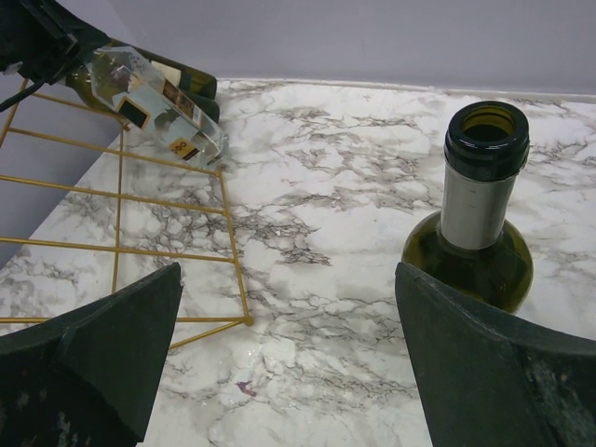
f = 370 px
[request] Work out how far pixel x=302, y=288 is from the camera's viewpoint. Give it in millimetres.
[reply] 444 millimetres from the camera.
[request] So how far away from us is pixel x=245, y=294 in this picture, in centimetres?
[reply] It's about 46.1 centimetres away.
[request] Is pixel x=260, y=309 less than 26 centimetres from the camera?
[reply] Nope.
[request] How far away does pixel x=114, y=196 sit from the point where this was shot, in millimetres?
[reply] The depth is 607 millimetres.
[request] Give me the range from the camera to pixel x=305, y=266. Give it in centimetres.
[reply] 45.9 centimetres.
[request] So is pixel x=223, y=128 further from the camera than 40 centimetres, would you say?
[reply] Yep.
